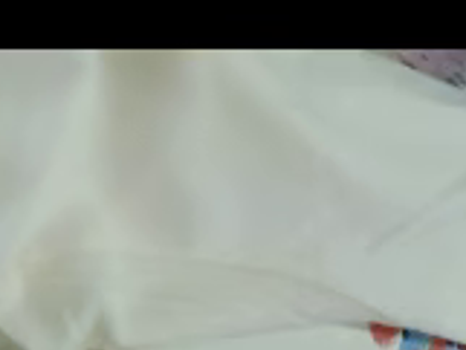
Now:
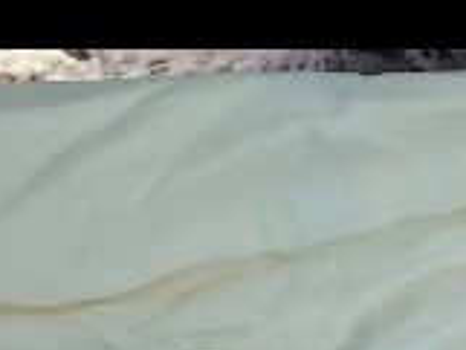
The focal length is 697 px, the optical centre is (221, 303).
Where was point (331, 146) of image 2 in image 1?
out of view
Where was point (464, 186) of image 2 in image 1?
out of view
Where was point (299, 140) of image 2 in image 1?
out of view
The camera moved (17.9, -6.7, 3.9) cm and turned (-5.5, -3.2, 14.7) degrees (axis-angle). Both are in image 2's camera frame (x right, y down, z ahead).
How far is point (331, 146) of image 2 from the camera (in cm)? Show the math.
In image 1: out of view, so can't triangulate
Estimated depth ≈ 36.9 cm
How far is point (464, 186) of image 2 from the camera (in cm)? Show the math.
In image 1: out of view, so can't triangulate
Estimated depth ≈ 42.0 cm
